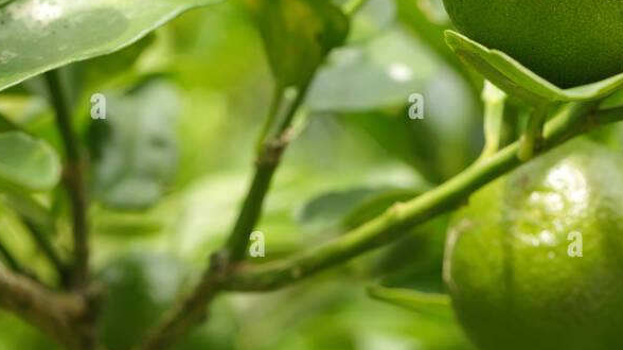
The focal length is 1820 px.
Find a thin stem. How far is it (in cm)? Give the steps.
Position in the image: (72, 177)
Endpoints: (58, 72), (84, 285)
Apparent span = √((84 − 58)² + (285 − 72)²) = 215 px
Actual span ≈ 4.4 cm
Distance from the camera = focal length × actual span / apparent span = 1820 × 4.4 / 215 = 37.2 cm
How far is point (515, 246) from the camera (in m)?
0.328
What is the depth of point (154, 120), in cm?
42.5
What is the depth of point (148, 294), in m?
0.409
